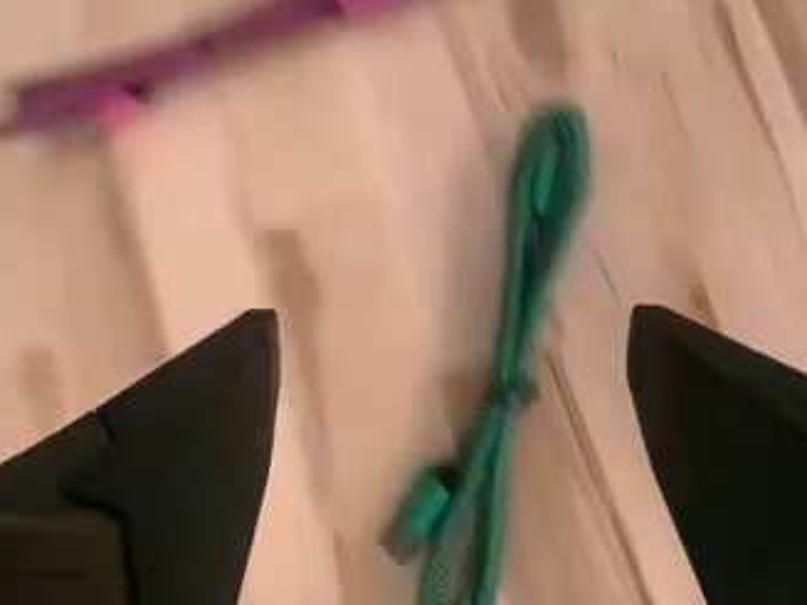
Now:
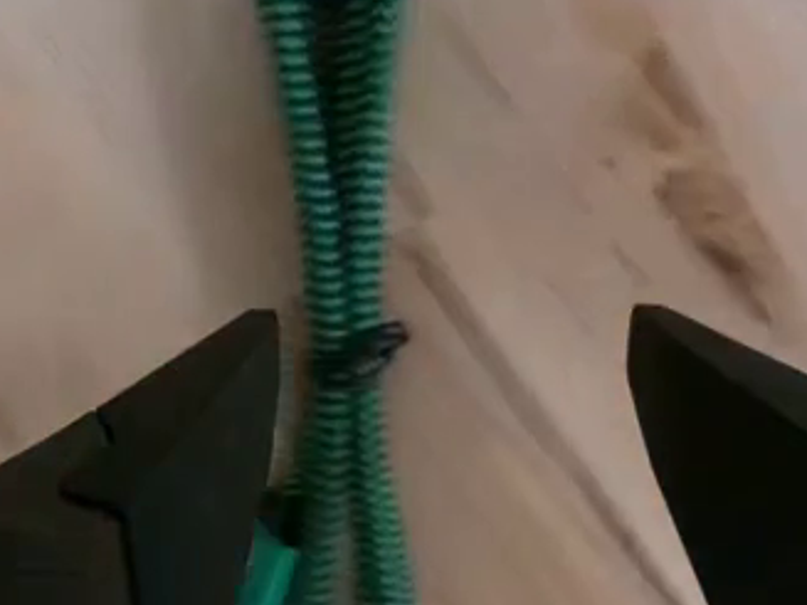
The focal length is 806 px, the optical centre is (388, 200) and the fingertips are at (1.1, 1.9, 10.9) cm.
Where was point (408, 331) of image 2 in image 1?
[539, 395]
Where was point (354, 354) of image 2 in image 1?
[509, 390]
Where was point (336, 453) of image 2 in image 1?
[486, 441]
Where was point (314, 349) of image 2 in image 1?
[491, 382]
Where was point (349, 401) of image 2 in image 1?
[500, 414]
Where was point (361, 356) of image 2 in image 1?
[512, 393]
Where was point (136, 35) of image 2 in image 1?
[446, 220]
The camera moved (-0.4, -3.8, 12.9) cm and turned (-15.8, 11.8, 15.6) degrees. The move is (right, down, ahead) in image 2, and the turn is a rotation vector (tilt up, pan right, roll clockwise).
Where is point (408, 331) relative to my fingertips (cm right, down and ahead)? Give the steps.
Same point in image 1: (539, 395)
Lens distortion: small
Without the rotation = (539, 395) rotated by (15.8, -11.8, -15.6) degrees = (386, 146)
Disparity in y = 146 − 331 = -185 px
Pixels from centre = 146 − 200 = -54 px
Depth = (focal length × move down − pixels from centre × move ahead) / disparity = (806 × (-3.8) − (-54) × 12.9) / (-185) = (-3062.8 − (-696.6)) / (-185) = -2366.2 / (-185) = 12.8 cm
Right of the camera = (x − centre x) × depth / focal length = (408 − 388) × 12.8 / 806 = 0.3 cm
Down from the camera = (y − centre y) × depth / focal length = (331 − 200) × 12.8 / 806 = 2.1 cm
From the fingertips = (right, down, depth) − fingertips = (0.3, 2.1, 12.8) − (1.1, 1.9, 10.9) = (-0.8, 0.2, 1.9) cm
Between the fingers? no
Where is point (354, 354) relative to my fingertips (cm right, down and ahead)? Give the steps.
Same point in image 1: (509, 390)
Lens distortion: small
Without the rotation = (509, 390) rotated by (15.8, -11.8, -15.6) degrees = (357, 150)
Disparity in y = 150 − 354 = -204 px
Pixels from centre = 150 − 200 = -50 px
Depth = (focal length × move down − pixels from centre × move ahead) / disparity = (806 × (-3.8) − (-50) × 12.9) / (-204) = (-3062.8 − (-645)) / (-204) = -2417.8 / (-204) = 11.9 cm
Right of the camera = (x − centre x) × depth / focal length = (354 − 388) × 11.9 / 806 = -0.5 cm
Down from the camera = (y − centre y) × depth / focal length = (354 − 200) × 11.9 / 806 = 2.3 cm
From the fingertips = (right, down, depth) − fingertips = (-0.5, 2.3, 11.9) − (1.1, 1.9, 10.9) = (-1.6, 0.4, 1.0) cm
Between the fingers? maybe
